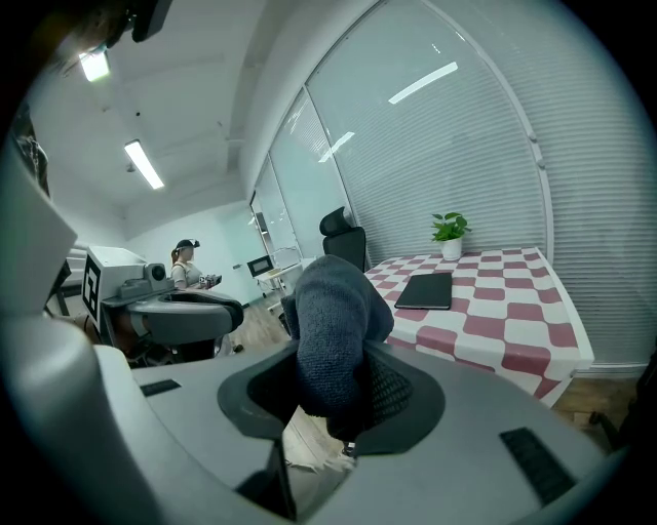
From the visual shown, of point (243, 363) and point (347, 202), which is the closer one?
point (243, 363)

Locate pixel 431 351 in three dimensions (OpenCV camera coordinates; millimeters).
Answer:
(216, 190, 268)

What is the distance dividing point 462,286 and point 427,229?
18.44 inches

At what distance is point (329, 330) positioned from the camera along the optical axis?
87mm

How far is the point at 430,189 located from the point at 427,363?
864 millimetres

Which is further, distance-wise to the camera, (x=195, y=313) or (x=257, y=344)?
(x=257, y=344)

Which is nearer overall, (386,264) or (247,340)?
(386,264)

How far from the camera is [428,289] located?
0.43 meters

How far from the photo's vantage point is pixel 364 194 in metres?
1.00

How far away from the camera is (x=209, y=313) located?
104 mm

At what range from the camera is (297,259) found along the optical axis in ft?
6.75

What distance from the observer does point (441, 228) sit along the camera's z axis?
60.0cm

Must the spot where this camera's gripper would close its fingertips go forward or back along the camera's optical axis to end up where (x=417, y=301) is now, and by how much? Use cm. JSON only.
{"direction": "forward", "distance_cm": 28.8}

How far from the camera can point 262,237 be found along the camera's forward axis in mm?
3627

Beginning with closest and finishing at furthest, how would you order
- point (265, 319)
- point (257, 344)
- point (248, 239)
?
point (257, 344) < point (265, 319) < point (248, 239)

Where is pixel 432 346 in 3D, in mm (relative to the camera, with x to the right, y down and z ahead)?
(214, 176, 265)

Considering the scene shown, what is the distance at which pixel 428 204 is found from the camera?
0.70m

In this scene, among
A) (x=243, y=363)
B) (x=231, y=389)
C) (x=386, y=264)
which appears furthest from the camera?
(x=386, y=264)

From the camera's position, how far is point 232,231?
11.039 feet

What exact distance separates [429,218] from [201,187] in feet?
15.26

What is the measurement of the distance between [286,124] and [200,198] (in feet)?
10.46

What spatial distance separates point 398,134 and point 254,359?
1026 millimetres

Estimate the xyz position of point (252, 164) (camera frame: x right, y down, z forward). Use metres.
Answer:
(-1.453, -1.814, 2.411)

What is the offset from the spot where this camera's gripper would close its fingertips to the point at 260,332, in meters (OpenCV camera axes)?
(-1.058, 1.022, 2.007)

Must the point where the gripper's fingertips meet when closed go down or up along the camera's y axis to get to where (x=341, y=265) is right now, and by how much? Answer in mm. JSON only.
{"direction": "up", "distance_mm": 51}

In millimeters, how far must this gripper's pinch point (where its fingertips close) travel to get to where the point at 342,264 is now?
56

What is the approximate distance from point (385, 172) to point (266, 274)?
189.2 cm
